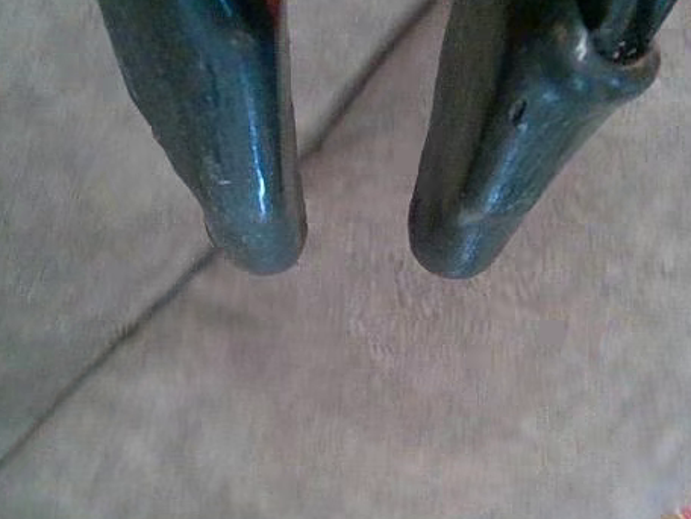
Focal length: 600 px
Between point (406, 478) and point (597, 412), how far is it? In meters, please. About 0.090 m.
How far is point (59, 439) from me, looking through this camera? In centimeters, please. That's 34.7 cm.
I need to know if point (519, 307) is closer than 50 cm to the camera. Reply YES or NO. YES
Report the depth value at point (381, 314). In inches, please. It's about 10.2 in away.
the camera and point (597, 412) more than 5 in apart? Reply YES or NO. YES
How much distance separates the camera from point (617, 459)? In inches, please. About 10.6 in from the camera.
